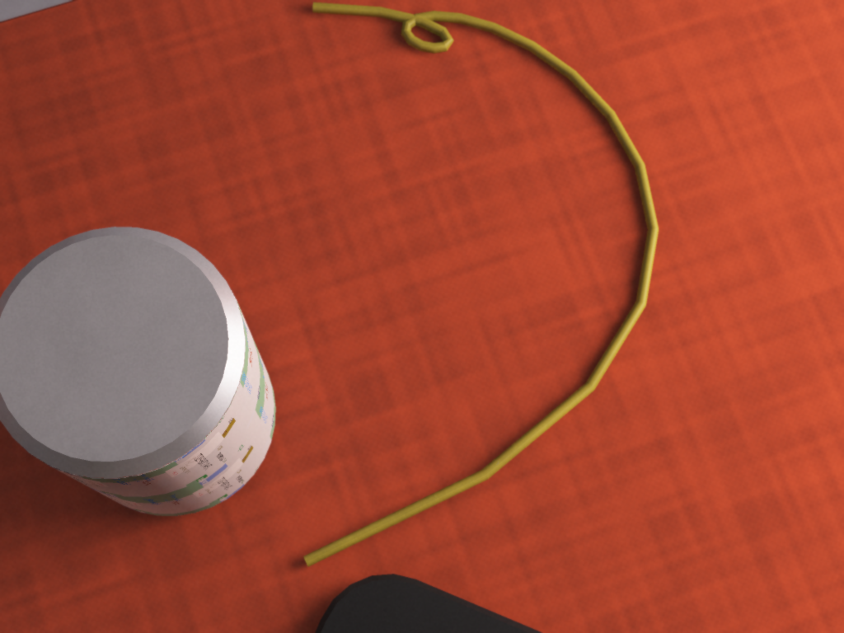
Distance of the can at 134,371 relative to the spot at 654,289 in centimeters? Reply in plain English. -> Close to 21.4 centimetres.
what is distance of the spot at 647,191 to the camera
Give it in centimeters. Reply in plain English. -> 47.1 centimetres, roughly.
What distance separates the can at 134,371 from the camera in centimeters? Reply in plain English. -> About 33.9 centimetres from the camera.
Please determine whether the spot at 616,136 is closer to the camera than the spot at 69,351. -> No
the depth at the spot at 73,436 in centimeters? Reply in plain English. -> Its depth is about 33.3 centimetres.
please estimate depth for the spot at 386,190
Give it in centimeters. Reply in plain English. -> That's 47.3 centimetres.
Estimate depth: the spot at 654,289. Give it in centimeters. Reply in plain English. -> The spot at 654,289 sits about 46.5 centimetres away.
